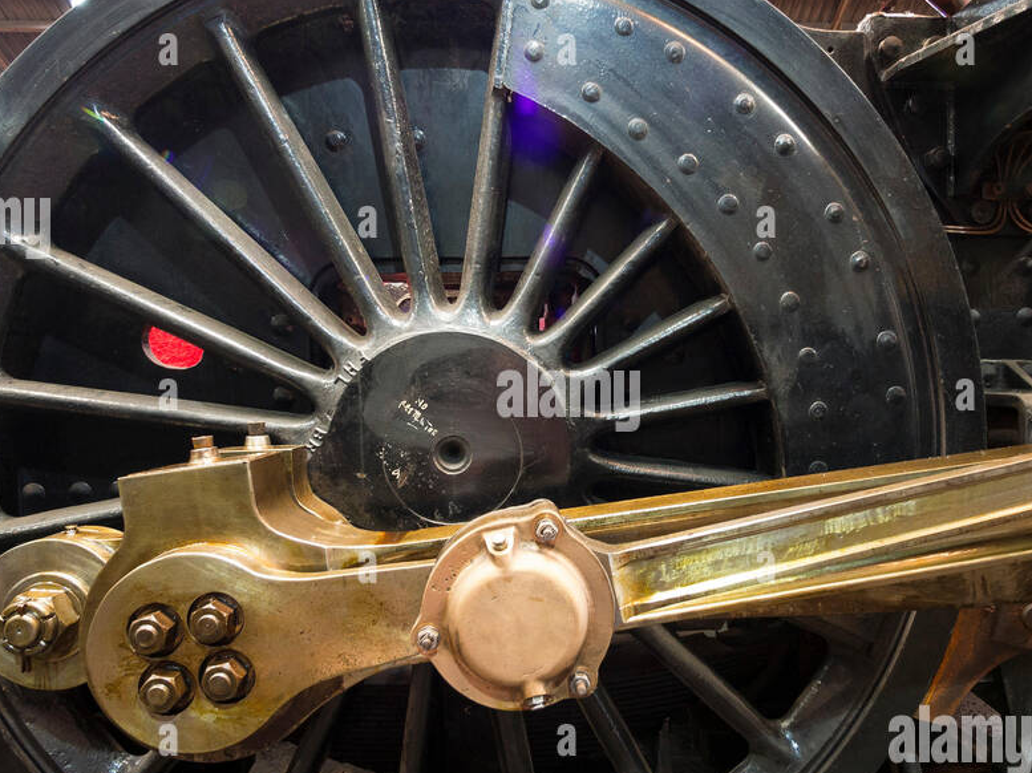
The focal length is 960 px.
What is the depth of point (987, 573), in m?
1.407
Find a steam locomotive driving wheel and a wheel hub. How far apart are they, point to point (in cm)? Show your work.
Steam locomotive driving wheel: pixel (434, 368), depth: about 163.2 cm
Wheel hub: pixel (440, 434), depth: about 164.7 cm
Difference in the image plane: about 11.1 cm
Depth difference = 164.7 - 163.2 = 1.5 cm
Total distance = sqrt(difference in the image plane^2 + depth difference^2) = sqrt(11.1^2 + 1.5^2) = 11.2 cm
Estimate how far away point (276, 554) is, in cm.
142.3
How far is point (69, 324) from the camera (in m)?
1.847
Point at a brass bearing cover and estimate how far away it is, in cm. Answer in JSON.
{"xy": [517, 610], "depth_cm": 133.3}
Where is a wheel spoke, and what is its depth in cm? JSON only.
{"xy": [126, 405], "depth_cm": 165.6}
